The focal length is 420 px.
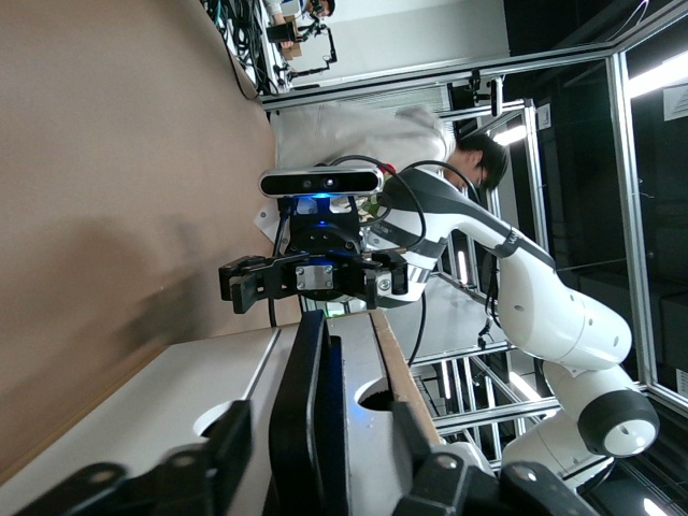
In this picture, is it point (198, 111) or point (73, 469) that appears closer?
point (73, 469)

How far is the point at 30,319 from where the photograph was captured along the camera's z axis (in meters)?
0.239

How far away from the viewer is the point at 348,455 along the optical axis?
0.163 m

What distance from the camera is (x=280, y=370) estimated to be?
27.4 cm

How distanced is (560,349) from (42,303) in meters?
0.586

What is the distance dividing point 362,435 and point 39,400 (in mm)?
191

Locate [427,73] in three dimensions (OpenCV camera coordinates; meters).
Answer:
(0.253, -0.600, 1.316)

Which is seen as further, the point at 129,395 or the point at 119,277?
the point at 119,277

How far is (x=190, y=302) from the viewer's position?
18.90 inches

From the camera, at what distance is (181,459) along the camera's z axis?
0.372ft

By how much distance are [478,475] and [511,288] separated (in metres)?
0.493

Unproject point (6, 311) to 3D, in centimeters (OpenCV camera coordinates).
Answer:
(-18.4, 2.6, 22.3)

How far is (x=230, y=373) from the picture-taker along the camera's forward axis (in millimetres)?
278

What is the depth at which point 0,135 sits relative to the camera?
240mm

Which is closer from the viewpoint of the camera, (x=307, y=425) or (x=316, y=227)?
(x=307, y=425)

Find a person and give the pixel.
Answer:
[430,145]

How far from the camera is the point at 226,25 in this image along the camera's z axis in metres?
0.939

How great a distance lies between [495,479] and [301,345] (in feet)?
0.359

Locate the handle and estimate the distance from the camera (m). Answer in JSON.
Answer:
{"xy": [306, 409], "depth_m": 0.138}
